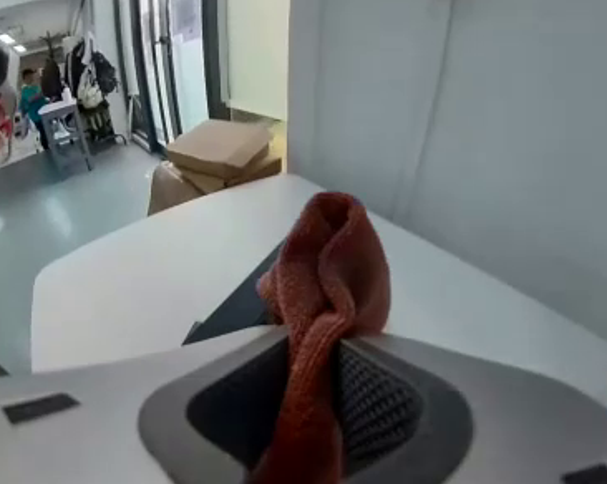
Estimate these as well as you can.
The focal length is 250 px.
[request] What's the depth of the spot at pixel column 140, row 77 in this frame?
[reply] approx. 186.5 cm
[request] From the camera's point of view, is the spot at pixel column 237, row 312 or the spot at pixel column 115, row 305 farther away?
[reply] the spot at pixel column 115, row 305
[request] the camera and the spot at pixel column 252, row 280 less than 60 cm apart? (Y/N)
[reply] Y
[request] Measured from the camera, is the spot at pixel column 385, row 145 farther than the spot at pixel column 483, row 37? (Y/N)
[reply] Y
